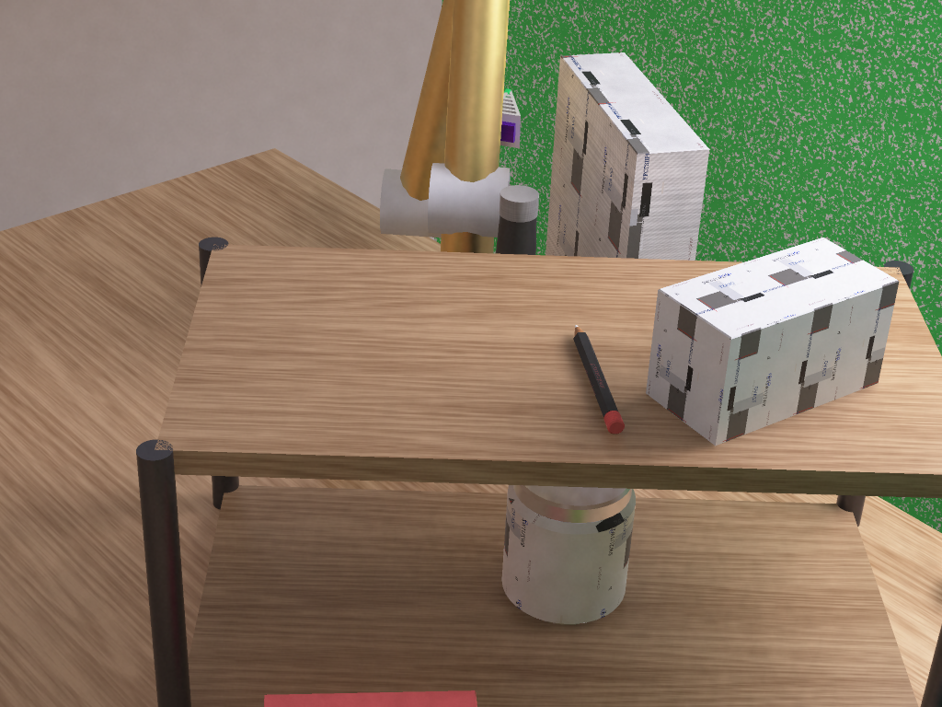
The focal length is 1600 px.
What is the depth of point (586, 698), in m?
1.068
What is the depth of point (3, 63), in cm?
417.0
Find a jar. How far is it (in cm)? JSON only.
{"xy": [567, 550], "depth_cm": 108.7}
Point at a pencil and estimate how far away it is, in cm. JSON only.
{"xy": [598, 382], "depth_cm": 98.7}
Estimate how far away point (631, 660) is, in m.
1.101
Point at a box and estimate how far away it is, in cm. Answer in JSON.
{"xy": [769, 339], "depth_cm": 93.0}
